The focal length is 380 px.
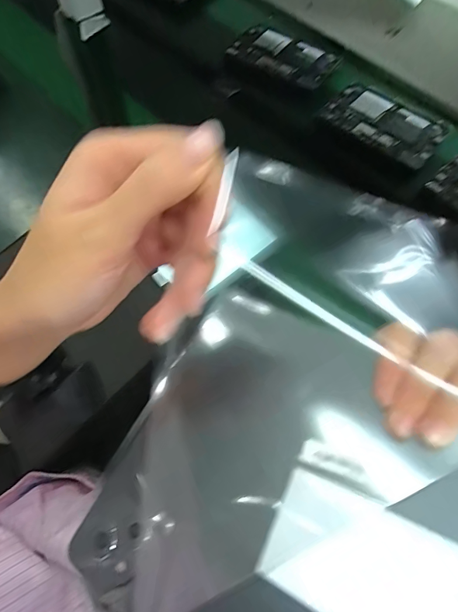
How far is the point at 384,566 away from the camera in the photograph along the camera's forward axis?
0.488ft

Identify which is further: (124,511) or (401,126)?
(401,126)

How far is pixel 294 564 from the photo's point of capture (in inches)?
6.12

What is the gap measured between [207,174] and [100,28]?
533 mm

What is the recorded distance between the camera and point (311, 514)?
0.164 metres

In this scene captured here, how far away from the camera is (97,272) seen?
0.469 feet

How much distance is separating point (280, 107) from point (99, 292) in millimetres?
879

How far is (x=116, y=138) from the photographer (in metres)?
0.142

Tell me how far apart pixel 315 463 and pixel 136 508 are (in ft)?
0.299

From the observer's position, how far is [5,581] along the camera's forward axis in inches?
8.01

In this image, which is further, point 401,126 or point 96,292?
point 401,126

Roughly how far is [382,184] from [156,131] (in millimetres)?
789

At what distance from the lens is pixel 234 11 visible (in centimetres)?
103.1

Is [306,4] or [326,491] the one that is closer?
[326,491]

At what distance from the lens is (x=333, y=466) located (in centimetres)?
17.2

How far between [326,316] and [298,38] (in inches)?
44.56

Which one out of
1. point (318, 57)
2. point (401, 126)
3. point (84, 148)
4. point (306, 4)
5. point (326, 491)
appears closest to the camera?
point (84, 148)

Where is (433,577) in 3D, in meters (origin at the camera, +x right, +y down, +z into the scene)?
(0.078, 0.103, 0.143)

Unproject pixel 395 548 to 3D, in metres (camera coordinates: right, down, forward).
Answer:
(0.066, 0.097, 0.150)

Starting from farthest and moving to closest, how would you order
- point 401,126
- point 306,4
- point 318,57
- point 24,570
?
point 318,57 > point 401,126 > point 306,4 > point 24,570

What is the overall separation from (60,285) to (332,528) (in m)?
0.149

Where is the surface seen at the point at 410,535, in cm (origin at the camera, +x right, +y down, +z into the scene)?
(7.3, 9.2, 15.0)

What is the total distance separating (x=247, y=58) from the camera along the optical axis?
97.5 cm
